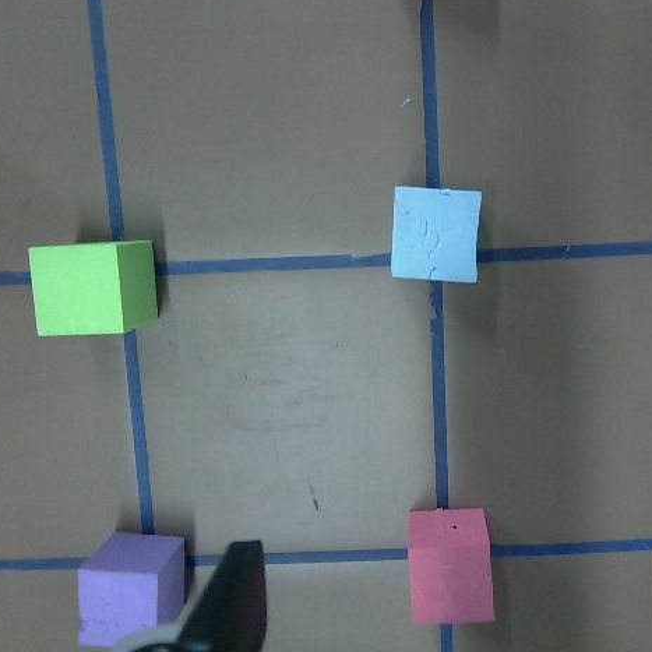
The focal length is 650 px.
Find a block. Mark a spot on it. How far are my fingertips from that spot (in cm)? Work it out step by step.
Where the fingertips would meet: at (457, 551), depth ≈ 16.0 cm
Block: at (94, 288), depth ≈ 44.9 cm
Ahead = object depth − fingertip depth = 44.9 − 16.0 = 28.9 cm
Right of the fingertips ≈ -22.9 cm
Down from the fingertips ≈ -7.9 cm
Straight-line distance = √(ahead² + right² + down²) = √(28.9² + (-22.9)² + (-7.9)²) = 37.7 cm
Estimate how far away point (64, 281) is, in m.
0.448
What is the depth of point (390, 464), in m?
0.518
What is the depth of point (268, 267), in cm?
49.7
